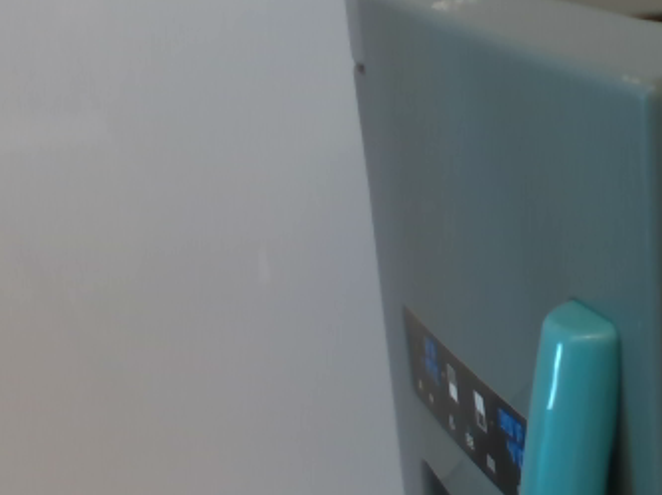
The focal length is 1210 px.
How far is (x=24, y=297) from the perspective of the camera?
642 mm

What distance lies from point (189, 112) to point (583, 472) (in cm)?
39.1

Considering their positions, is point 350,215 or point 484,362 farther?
point 350,215

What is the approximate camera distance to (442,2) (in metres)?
0.316

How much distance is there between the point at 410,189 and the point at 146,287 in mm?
308

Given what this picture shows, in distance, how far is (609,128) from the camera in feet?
0.749

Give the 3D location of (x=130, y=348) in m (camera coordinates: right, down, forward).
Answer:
(-0.105, 0.053, 0.648)

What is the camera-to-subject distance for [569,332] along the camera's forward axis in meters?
0.245

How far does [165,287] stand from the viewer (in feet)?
2.081

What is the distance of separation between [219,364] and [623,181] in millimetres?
442

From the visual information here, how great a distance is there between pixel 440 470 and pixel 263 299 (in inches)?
10.68

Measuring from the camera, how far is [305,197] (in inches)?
24.12

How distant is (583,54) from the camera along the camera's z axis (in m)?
0.241

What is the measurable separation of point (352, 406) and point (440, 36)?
37.2 centimetres

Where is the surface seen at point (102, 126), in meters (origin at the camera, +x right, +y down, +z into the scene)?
(-0.112, -0.060, 0.607)

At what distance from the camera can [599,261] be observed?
24.2cm

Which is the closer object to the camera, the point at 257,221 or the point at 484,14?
the point at 484,14

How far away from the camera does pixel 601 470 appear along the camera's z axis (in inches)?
9.76

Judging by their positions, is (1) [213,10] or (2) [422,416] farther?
(1) [213,10]

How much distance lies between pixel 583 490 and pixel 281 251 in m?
0.387

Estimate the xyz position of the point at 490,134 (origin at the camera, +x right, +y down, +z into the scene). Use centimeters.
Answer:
(3.8, -2.7, 28.6)
